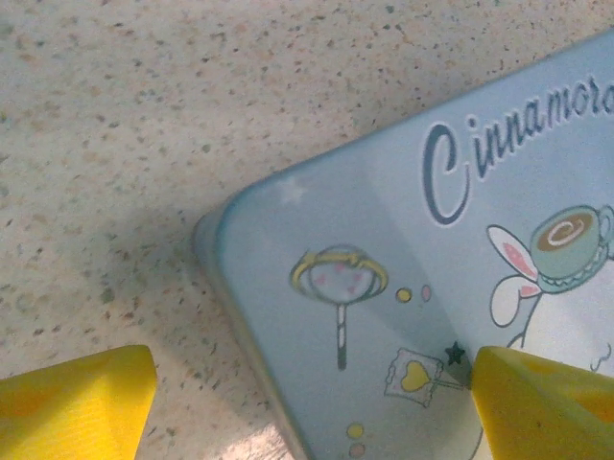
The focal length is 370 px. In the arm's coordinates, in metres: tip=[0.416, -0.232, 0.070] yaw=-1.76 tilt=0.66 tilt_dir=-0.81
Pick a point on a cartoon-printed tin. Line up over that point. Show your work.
Cartoon-printed tin: pixel (451, 234)
Where the gripper would land: (312, 366)
Gap right in the image ~ 0.029 m
Gap up in the image ~ 0.033 m
Image right, in the arm's axes = (cos(yaw), sin(yaw)) = (cos(-1.76), sin(-1.76)) = (-0.188, -0.982)
Image up, in the arm's axes = (-sin(yaw), cos(yaw)) = (0.982, -0.188)
Move = gap right * image right + gap up * image up = 0.029 * (-0.188, -0.982) + 0.033 * (0.982, -0.188) = (0.027, -0.035) m
Target = tip + move = (0.416, -0.232) + (0.027, -0.035) = (0.443, -0.267) m
Distance to move = sqrt(0.027**2 + (-0.035)**2) = 0.044 m
Already lined up (within 0.02 m)? 0.044 >= 0.02, so no
